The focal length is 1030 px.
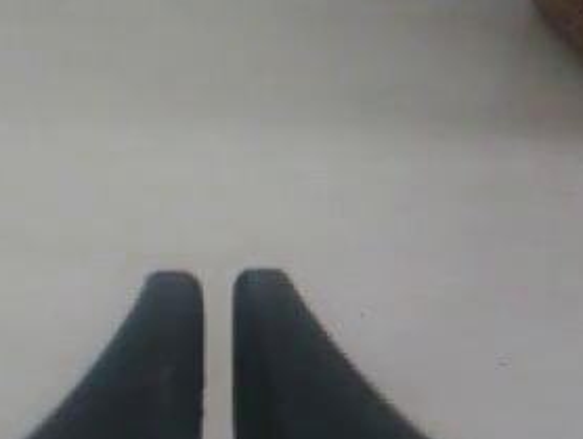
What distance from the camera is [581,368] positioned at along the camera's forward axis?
0.397 m

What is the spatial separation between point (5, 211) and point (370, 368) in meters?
0.171

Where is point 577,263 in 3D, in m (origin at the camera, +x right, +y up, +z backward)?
(0.118, -0.017, -0.444)

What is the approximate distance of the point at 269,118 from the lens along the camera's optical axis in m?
0.515

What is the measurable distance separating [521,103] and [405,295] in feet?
0.551

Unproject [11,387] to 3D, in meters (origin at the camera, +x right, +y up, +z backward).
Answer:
(-0.098, -0.058, -0.366)

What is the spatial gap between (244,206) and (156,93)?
101mm

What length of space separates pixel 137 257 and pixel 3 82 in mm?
156

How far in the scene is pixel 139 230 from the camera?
43.9 cm

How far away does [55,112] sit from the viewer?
1.652ft

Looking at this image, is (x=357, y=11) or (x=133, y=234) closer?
(x=133, y=234)

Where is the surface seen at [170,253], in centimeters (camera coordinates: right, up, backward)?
(-5.0, -1.4, -42.8)

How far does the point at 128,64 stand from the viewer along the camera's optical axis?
547mm

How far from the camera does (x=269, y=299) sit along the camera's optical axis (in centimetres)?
10.7

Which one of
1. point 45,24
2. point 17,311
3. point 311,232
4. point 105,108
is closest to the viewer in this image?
point 17,311

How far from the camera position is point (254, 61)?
55.6 cm

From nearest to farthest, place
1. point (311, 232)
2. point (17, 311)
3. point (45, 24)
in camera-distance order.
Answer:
point (17, 311), point (311, 232), point (45, 24)

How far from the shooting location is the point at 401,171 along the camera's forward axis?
1.602 feet

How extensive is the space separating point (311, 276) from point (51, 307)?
0.104 m

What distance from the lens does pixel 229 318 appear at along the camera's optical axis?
0.335 ft

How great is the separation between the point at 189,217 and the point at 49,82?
0.133 m

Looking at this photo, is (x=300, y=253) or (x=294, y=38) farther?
(x=294, y=38)
